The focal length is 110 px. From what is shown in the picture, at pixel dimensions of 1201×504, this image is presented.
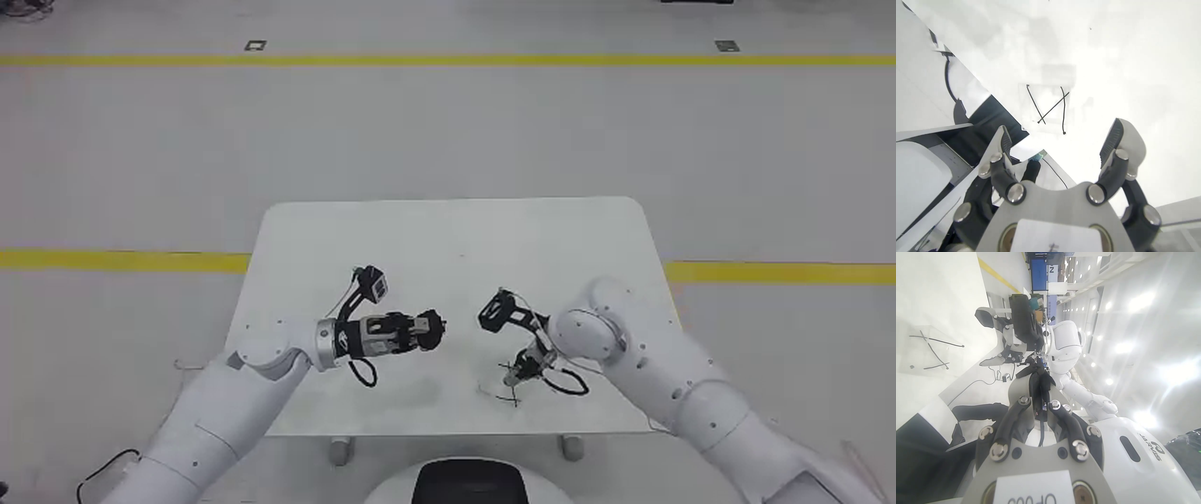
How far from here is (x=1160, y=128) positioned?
0.213 meters

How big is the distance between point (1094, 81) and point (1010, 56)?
0.572ft

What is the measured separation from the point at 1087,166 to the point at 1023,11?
1.145ft

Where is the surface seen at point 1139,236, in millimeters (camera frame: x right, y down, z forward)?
(39, 57, 50)

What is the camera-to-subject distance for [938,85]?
1047 millimetres

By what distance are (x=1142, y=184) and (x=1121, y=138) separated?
291 millimetres

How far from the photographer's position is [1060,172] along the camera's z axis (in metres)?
1.185

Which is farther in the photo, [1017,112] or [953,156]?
[953,156]

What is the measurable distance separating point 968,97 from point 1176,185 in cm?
93.2

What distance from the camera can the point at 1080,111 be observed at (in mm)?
228

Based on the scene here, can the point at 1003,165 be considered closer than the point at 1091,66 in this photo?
Yes

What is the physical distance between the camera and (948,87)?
1029mm

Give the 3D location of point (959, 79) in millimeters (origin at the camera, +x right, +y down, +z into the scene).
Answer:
(-906, -347, 980)

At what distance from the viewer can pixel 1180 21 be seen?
0.510 feet

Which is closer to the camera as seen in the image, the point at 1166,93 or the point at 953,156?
the point at 1166,93

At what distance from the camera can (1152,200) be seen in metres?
0.276

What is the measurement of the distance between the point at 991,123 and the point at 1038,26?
594 millimetres

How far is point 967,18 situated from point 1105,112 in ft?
1.053

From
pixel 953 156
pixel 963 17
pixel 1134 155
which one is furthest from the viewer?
pixel 953 156

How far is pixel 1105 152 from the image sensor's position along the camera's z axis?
89mm

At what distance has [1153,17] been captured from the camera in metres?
0.159

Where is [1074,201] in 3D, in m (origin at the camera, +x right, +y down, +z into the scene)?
(0.009, 0.043, 0.055)

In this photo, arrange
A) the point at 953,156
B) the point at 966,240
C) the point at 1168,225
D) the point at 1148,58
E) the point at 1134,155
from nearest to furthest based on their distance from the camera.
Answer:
the point at 966,240 → the point at 1134,155 → the point at 1148,58 → the point at 953,156 → the point at 1168,225
